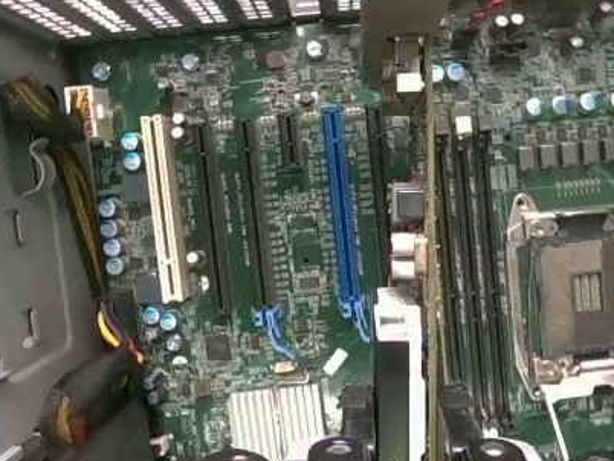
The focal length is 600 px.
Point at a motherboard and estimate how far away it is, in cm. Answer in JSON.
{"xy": [266, 191], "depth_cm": 28.7}
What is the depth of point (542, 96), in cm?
29.0
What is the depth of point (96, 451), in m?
0.230
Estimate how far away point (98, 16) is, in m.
0.243
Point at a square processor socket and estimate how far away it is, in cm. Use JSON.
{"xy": [585, 278], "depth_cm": 29.5}
